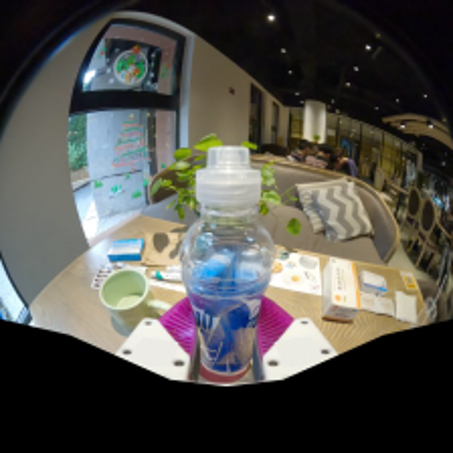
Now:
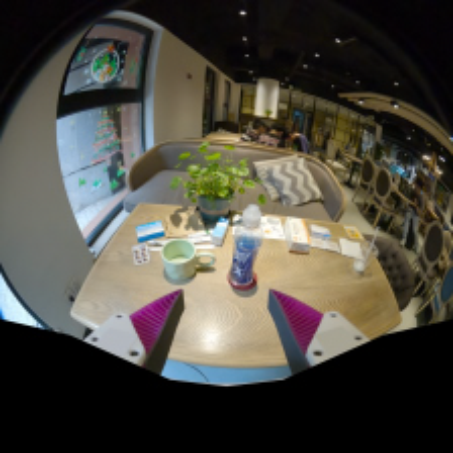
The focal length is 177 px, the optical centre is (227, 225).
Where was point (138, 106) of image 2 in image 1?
[172, 114]
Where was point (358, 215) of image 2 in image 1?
[403, 254]
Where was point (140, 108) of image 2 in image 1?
[174, 117]
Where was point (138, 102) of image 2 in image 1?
[172, 110]
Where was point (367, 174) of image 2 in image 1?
[413, 206]
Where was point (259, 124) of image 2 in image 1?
[306, 144]
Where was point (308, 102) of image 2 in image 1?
[355, 128]
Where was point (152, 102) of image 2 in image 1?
[187, 112]
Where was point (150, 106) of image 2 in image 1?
[185, 116]
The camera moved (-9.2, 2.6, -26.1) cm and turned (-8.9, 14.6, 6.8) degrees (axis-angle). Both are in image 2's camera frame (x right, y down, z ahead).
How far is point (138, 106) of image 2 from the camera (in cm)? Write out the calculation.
Match in image 1: (172, 114)
Lens distortion: too large to triangulate
Estimated depth ≈ 131.8 cm
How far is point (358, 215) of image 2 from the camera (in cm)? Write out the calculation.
Match in image 1: (403, 254)
Lens distortion: too large to triangulate
Estimated depth ≈ 245.7 cm
